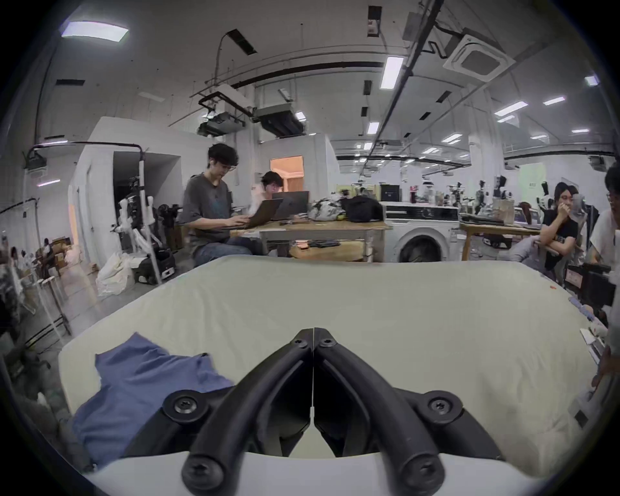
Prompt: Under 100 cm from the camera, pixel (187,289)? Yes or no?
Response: Yes.

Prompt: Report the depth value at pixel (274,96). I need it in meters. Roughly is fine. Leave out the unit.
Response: 5.15

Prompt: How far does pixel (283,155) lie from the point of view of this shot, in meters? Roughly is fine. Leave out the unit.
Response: 5.71

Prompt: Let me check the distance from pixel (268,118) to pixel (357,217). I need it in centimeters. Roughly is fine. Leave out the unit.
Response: 479

